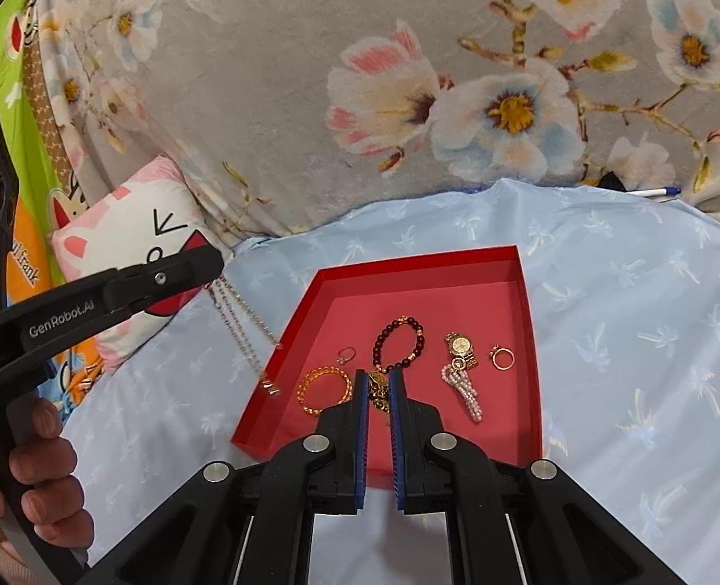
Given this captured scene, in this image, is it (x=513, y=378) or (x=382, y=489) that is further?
(x=513, y=378)

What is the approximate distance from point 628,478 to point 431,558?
155 millimetres

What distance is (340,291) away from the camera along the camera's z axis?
0.42 meters

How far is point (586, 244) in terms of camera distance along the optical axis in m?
0.31

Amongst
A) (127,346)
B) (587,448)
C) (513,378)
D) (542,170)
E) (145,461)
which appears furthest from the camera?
(127,346)

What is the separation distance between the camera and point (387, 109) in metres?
0.40

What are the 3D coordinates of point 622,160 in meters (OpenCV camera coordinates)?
(0.381, -0.200, 0.329)

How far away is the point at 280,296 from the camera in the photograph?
0.47m

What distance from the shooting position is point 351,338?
36.3 cm

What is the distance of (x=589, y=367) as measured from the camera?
8.90 inches

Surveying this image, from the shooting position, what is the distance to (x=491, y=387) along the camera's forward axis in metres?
0.25

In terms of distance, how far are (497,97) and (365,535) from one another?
0.49m

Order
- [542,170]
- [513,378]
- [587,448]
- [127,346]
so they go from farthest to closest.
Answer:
1. [127,346]
2. [542,170]
3. [513,378]
4. [587,448]

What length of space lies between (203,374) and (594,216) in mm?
560

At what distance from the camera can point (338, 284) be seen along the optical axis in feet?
1.36

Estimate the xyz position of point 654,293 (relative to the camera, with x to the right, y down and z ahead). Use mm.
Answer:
(310, -2, 236)

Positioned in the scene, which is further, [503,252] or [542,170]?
[542,170]

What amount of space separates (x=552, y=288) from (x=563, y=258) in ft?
0.15

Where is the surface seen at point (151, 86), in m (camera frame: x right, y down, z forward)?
(-0.389, -0.379, 0.410)

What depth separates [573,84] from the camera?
27.9cm

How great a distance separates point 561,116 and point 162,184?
0.73m

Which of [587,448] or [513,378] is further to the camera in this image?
[513,378]

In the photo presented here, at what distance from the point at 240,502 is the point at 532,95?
0.47 meters
